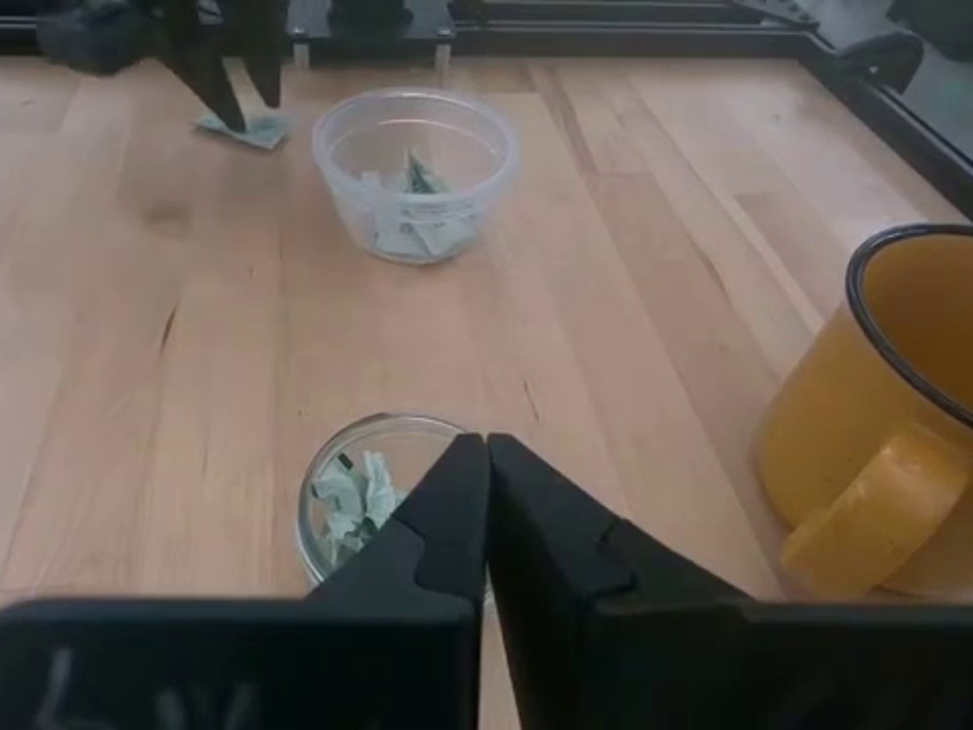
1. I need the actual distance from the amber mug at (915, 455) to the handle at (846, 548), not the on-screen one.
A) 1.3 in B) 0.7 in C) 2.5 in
A) 1.3 in
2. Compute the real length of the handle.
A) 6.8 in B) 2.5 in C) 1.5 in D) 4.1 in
B) 2.5 in
